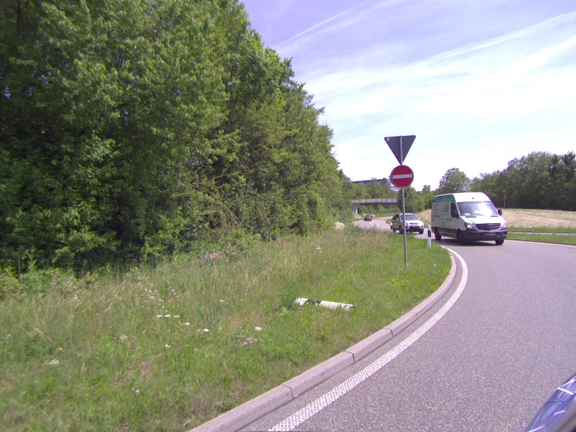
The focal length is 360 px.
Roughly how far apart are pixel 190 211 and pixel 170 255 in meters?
2.01

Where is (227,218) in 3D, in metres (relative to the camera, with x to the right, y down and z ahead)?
(-2.81, 0.11, 16.62)

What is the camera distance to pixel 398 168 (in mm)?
9552

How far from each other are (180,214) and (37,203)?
14.6 ft

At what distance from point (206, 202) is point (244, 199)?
11.4 ft

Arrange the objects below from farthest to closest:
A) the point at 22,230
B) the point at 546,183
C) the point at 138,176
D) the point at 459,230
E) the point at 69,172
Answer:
the point at 546,183 → the point at 459,230 → the point at 138,176 → the point at 69,172 → the point at 22,230

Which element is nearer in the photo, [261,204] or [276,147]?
[261,204]

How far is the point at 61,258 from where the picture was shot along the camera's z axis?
8342 mm

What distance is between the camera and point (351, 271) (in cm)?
908

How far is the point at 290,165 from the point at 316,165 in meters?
4.45

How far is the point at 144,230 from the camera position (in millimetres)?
10246

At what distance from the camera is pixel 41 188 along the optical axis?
8288mm

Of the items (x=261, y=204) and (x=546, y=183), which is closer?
(x=261, y=204)

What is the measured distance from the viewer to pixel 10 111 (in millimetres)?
8755

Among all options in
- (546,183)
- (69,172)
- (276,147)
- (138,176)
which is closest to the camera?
(69,172)

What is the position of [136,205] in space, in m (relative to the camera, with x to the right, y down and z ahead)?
(-4.18, -0.27, 9.77)

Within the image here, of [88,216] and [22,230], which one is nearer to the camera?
[22,230]

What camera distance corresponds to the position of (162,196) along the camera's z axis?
1175 centimetres

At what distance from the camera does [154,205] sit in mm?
11018

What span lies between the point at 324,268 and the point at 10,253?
6.96 m

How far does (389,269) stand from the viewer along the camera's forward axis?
9.10 metres

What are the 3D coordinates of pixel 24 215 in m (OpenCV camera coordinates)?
(-5.82, -0.01, 7.78)

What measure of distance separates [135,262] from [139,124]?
3585 millimetres
